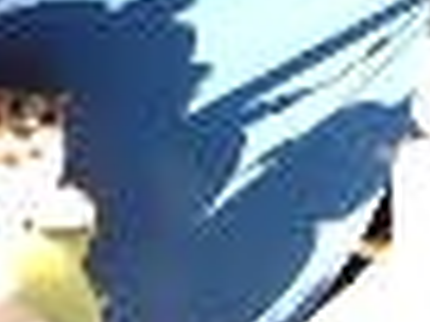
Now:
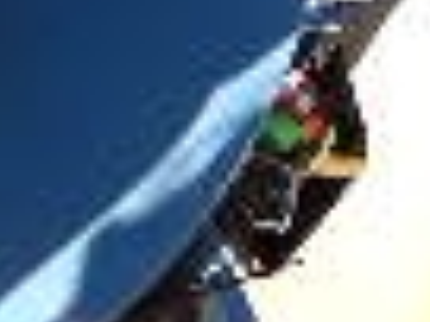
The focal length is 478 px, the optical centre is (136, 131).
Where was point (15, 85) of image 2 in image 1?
[204, 274]
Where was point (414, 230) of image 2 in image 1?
[420, 295]
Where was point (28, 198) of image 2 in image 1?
out of view
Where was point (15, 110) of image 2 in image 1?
[201, 288]
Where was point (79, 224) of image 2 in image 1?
out of view
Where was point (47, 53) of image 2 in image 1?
[224, 255]
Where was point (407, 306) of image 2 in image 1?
out of view
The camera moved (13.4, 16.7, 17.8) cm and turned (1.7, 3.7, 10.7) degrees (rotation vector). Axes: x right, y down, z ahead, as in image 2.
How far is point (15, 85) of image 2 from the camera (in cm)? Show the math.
Same point in image 1: (204, 274)
Lens distortion: small
With the camera's turn undone = (204, 274) rotated by (-1.7, -3.7, -10.7) degrees = (200, 276)
Disparity in y = 276 - 85 = 191 px
Pixels from centre = 276 - 131 = 145 px
Depth = (focal length · move down - pixels from centre · move ahead) / disparity = (478 · 16.7 - 145 · 17.8) / 191 = (7982.6 - 2581) / 191 = 5401.6 / 191 = 28.3 cm
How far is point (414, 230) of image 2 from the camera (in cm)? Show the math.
Same point in image 1: (420, 295)
Lens distortion: too large to triangulate
Estimated depth ≈ 213.2 cm
